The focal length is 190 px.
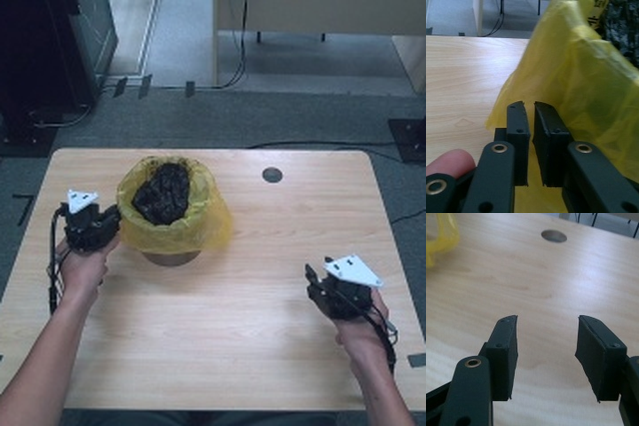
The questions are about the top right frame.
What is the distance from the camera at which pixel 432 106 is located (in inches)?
8.72

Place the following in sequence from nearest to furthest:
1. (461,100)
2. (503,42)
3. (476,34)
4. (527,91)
(527,91) → (461,100) → (503,42) → (476,34)

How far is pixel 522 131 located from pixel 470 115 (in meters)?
0.16

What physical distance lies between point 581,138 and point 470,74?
0.22 metres

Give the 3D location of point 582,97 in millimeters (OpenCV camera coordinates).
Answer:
(24, -5, 97)

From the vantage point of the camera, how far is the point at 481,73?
28.3cm

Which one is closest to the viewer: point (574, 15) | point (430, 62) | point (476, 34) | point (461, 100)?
point (574, 15)

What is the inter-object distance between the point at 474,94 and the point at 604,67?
196 millimetres

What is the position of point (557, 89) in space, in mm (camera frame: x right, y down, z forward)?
(13, -9, 104)

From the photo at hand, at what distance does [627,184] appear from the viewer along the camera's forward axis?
56 millimetres

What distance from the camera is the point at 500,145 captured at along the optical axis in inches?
2.79

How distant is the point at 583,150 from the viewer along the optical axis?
0.07m

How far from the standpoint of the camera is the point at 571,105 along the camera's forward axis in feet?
0.33

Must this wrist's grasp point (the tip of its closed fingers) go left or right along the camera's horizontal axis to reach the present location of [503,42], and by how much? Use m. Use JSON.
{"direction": "left", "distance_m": 0.052}

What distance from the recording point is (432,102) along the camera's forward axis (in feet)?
0.74

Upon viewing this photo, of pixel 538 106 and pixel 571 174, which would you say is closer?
pixel 571 174

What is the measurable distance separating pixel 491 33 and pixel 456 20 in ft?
1.10

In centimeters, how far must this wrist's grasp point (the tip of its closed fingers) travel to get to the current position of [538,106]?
1.4

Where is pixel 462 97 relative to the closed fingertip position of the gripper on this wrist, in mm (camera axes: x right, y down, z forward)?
(-88, -19, 129)

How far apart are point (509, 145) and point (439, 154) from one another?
147mm

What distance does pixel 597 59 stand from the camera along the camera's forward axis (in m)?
0.09

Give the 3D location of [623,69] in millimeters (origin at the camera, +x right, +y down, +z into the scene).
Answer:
(38, -16, 86)

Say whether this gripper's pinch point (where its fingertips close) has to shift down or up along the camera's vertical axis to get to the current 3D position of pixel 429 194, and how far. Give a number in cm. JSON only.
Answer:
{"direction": "down", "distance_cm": 1.6}

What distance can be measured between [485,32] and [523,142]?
167.4 cm

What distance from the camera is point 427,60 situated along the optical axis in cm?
27.3

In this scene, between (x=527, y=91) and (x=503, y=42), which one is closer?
(x=527, y=91)

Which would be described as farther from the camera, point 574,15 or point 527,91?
point 527,91
